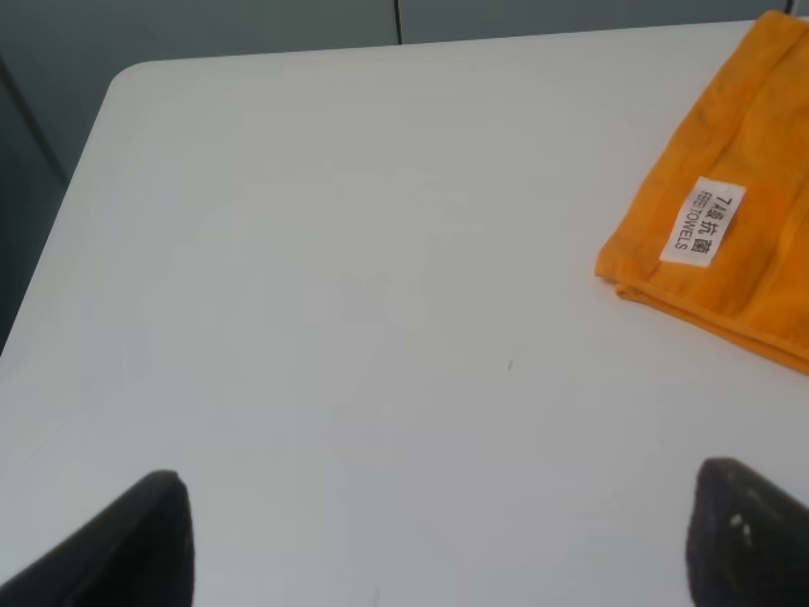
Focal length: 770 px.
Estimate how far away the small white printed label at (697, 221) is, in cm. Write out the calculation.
Real span ≈ 3.1 cm
Edges: (679, 213), (723, 234)
Apparent span = sqrt((723 - 679)^2 + (234 - 213)^2) = 49 px
Distance from the camera = focal length * real span / apparent span = 770 * 3.1 / 49 = 48.7 cm
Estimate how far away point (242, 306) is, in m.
0.502
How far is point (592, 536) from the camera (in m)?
0.387
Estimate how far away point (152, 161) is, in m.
0.604
